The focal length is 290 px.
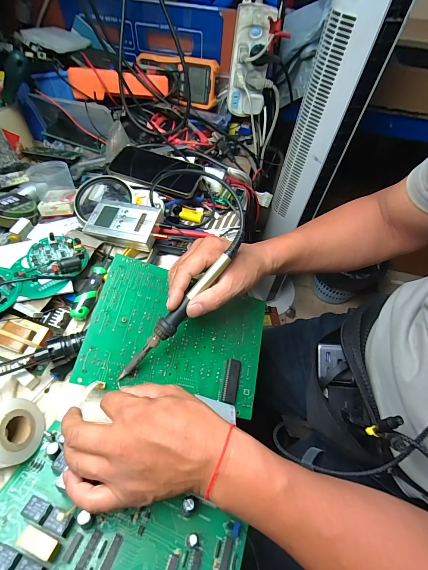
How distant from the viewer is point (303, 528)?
216mm

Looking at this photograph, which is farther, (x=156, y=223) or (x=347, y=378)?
(x=156, y=223)

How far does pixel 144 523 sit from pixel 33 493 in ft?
0.353

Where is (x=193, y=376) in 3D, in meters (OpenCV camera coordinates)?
(-0.025, 0.113, 0.350)

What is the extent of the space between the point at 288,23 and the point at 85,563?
3.190ft

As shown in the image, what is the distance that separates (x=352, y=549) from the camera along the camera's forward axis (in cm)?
20.9

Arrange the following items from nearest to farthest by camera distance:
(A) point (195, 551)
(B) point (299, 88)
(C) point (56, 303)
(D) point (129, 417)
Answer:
(D) point (129, 417) → (A) point (195, 551) → (C) point (56, 303) → (B) point (299, 88)

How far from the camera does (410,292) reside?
1.218 feet

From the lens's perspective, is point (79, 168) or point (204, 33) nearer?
point (79, 168)

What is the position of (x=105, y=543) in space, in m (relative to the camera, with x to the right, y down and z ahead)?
(-0.096, 0.227, 0.250)

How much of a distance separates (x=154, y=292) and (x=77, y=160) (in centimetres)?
36.2

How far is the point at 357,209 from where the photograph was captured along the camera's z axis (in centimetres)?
39.9

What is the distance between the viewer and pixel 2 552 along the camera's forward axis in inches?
8.82

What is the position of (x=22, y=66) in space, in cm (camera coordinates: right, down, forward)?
(-30.1, -34.3, 45.0)

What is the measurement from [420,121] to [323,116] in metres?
0.283

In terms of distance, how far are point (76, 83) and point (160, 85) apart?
0.484ft

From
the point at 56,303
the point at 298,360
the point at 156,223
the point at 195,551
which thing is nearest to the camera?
the point at 195,551

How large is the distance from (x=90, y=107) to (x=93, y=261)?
304mm

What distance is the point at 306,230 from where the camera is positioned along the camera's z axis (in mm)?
391

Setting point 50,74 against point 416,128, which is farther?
point 416,128

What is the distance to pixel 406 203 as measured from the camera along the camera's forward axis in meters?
0.352

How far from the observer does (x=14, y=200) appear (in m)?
0.459

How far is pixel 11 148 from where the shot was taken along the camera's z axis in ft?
1.730
